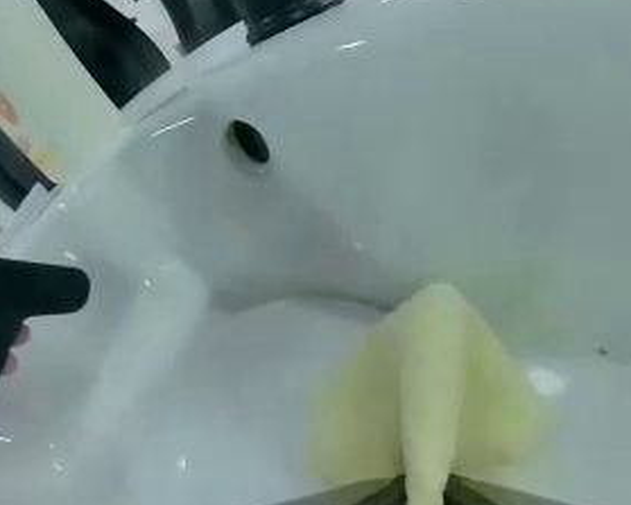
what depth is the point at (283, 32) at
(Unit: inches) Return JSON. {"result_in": 4.9}
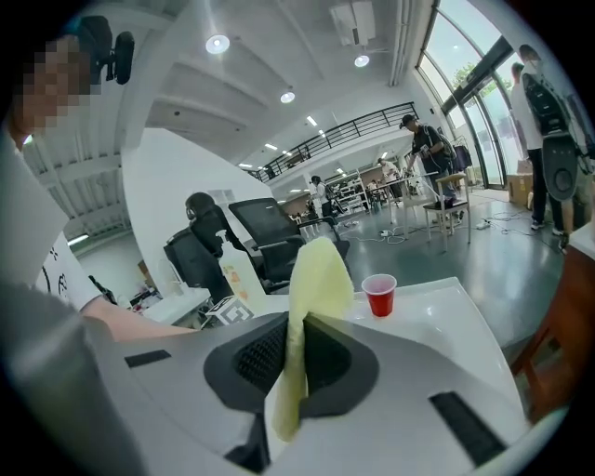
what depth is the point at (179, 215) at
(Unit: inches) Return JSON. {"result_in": 73.0}
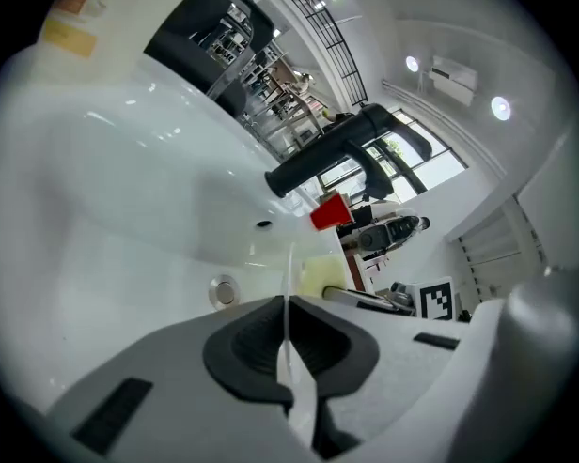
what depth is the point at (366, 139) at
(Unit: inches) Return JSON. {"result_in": 5.7}
